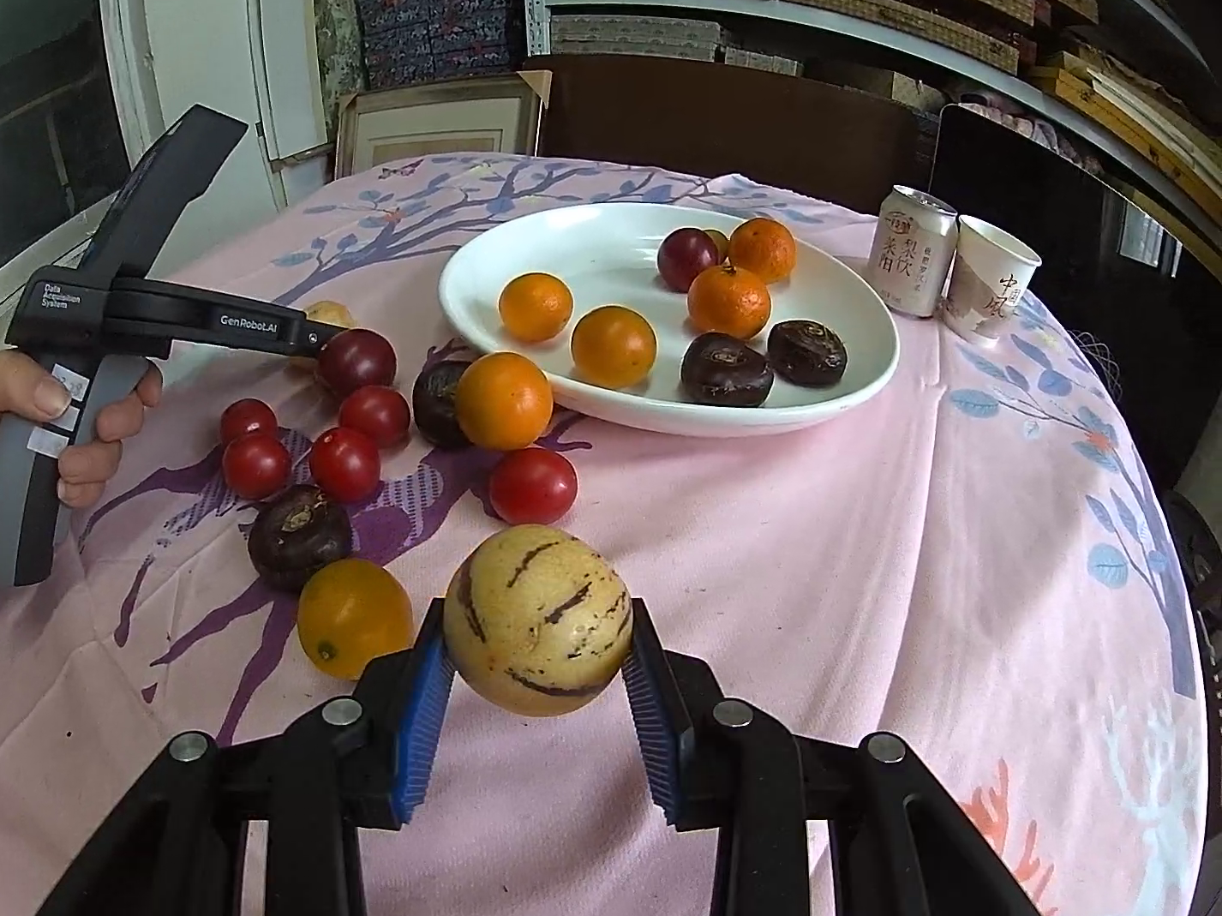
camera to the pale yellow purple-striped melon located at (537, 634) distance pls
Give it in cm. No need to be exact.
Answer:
9 centimeters
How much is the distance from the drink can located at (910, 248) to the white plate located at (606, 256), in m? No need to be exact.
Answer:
0.22 meters
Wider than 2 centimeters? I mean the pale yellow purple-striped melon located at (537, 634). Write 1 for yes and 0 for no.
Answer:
1
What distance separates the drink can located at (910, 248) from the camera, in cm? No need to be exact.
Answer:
28 centimeters
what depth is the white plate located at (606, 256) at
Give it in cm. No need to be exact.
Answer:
34 centimeters
